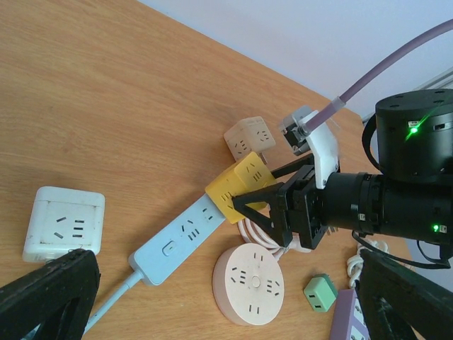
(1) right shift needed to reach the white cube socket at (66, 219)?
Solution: no
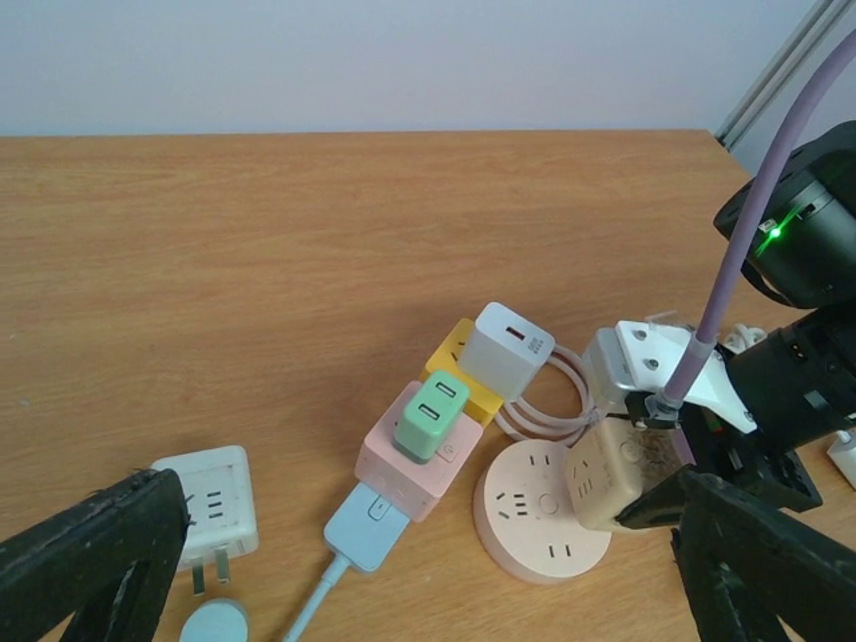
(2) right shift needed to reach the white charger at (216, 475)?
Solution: no
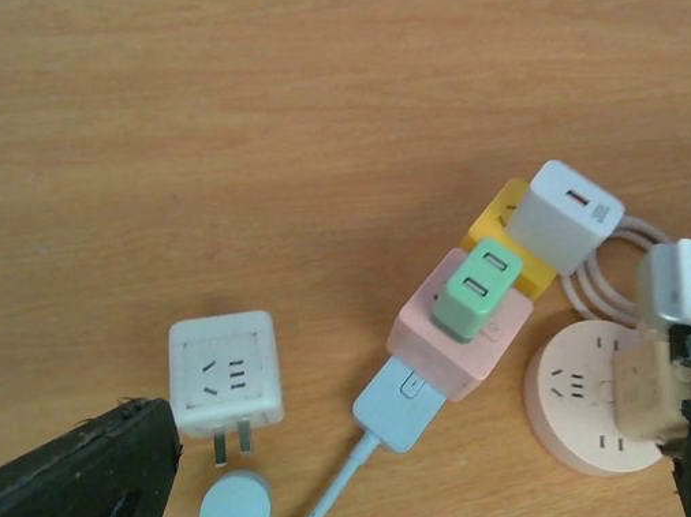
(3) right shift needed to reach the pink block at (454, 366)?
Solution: yes
